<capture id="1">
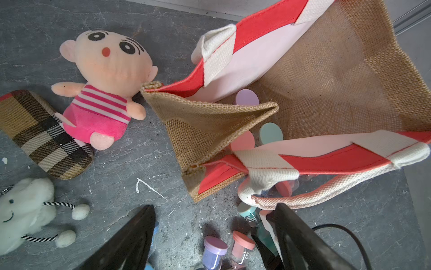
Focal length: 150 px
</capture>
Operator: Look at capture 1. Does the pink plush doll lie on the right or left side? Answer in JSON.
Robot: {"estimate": "left"}
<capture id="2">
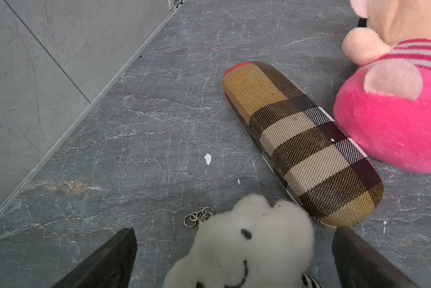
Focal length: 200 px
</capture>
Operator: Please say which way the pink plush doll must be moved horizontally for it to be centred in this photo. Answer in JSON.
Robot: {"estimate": "left"}
